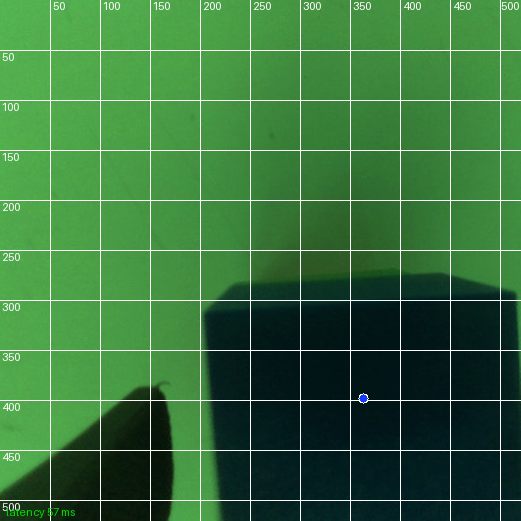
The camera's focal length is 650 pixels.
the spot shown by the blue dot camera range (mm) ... 135
